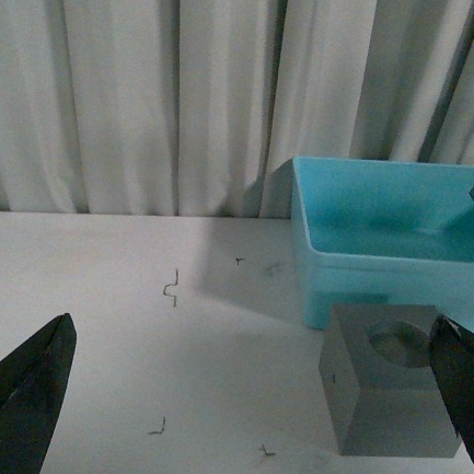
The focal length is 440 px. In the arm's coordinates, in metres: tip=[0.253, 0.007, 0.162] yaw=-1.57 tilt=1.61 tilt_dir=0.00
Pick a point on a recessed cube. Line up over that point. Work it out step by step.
Recessed cube: pixel (382, 393)
Spot straight below the gripper: below the image
Offset right in the image ~ 0.123 m
Offset up in the image ~ 0.134 m
Image right, in the arm's axes = (cos(yaw), sin(yaw)) = (cos(-1.57), sin(-1.57)) = (0.001, -1.000)
Image up, in the arm's axes = (-sin(yaw), cos(yaw)) = (1.000, 0.001)
Move = offset right * image right + offset up * image up = 0.123 * (0.001, -1.000) + 0.134 * (1.000, 0.001) = (0.134, -0.123) m
New position = tip + move = (0.253, 0.007) + (0.134, -0.123) = (0.387, -0.116) m
Distance to move = sqrt(0.134**2 + (-0.123)**2) = 0.182 m
Lined up to begin with (within 0.02 m)? 0.182 >= 0.02, so no
